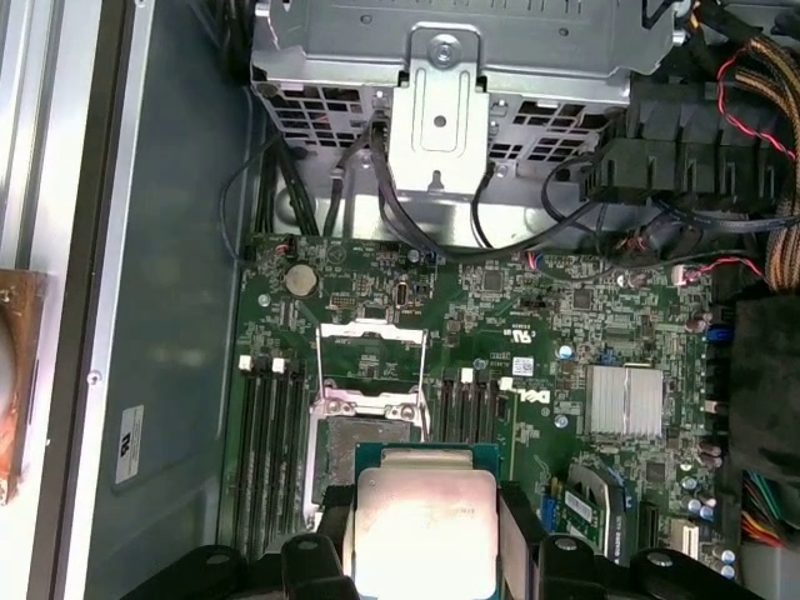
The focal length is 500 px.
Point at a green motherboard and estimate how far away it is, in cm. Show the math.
Location: (509, 355)
Opposite edges: (231, 396), (701, 399)
Size in pixels = √((701 - 231)² + (399 - 396)²) = 470 px
Actual size ≈ 29.9 cm
Distance from the camera = focal length · actual size / size in pixels = 500 · 29.9 / 470 = 31.8 cm
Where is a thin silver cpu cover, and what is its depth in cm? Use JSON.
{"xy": [426, 524], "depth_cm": 14.6}
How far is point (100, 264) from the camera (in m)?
0.172
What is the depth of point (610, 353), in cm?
31.6
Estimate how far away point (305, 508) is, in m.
0.307
